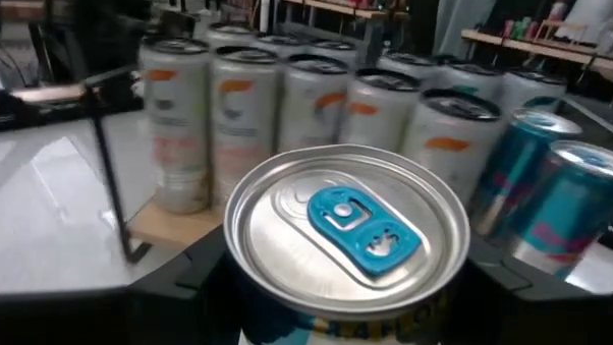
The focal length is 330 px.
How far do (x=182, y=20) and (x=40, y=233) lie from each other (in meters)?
0.317

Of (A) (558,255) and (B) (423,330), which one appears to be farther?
(A) (558,255)

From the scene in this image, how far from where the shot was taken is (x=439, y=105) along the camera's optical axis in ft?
0.769

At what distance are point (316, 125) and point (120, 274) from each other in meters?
0.228

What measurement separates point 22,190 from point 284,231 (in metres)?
0.468

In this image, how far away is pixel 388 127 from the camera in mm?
253

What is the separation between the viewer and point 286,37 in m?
0.343

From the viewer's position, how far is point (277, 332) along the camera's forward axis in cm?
6.4

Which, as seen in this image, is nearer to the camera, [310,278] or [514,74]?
[310,278]

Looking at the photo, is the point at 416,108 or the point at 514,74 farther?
the point at 514,74

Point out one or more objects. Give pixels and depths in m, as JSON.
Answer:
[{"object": "can", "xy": [347, 233], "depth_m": 0.068}]

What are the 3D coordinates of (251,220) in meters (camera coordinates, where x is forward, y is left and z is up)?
(0.073, 0.012, -0.011)

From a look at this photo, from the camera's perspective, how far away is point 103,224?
1.180ft

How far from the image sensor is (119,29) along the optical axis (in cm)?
40.4

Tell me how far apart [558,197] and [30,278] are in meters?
0.433

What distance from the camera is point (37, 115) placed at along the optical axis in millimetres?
512

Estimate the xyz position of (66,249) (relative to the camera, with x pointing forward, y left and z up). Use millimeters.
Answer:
(323, 238, -77)

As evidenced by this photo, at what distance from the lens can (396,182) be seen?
84mm
